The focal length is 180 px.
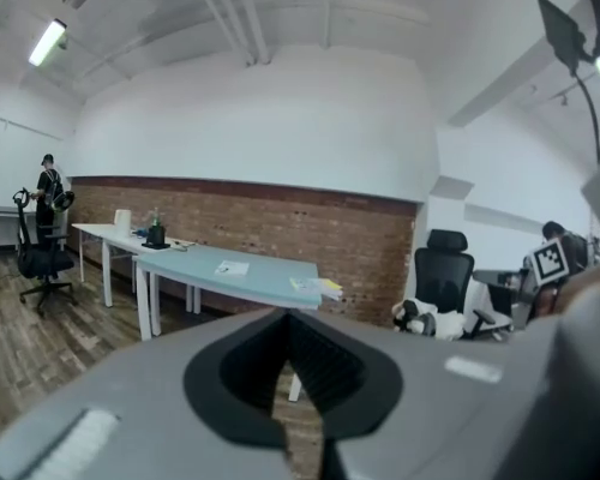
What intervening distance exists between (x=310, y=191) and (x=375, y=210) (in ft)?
1.993

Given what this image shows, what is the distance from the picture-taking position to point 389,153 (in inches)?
54.28

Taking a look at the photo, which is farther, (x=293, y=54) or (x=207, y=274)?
(x=293, y=54)

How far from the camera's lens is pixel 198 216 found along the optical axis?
165.4cm

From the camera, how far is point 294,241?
1.625 meters

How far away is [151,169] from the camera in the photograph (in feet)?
4.965

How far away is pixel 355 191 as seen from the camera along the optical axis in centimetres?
143.0

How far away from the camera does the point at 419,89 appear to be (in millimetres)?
1291

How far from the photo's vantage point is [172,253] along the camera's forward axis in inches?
45.54

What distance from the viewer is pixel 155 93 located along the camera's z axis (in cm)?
142.3

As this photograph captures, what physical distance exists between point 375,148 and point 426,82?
3.487ft

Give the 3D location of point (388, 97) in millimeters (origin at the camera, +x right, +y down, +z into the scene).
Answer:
(858, -1297, 1326)

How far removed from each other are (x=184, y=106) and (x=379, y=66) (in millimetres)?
2122

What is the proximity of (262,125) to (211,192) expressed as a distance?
2.666 feet

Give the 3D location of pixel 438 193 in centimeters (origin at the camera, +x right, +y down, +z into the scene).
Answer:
(118.1, -36.4, 132.3)

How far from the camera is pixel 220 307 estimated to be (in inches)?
66.15

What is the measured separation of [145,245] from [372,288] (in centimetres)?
196.2

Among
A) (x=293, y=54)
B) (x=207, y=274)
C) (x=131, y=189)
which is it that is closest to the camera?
(x=207, y=274)

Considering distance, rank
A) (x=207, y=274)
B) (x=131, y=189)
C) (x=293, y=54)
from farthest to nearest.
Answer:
(x=131, y=189) → (x=293, y=54) → (x=207, y=274)

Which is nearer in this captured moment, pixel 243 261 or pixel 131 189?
pixel 243 261

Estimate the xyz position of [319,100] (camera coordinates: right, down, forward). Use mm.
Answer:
(204, -1252, 1365)

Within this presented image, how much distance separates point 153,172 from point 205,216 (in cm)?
82.8

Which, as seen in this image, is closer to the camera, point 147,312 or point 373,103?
point 147,312
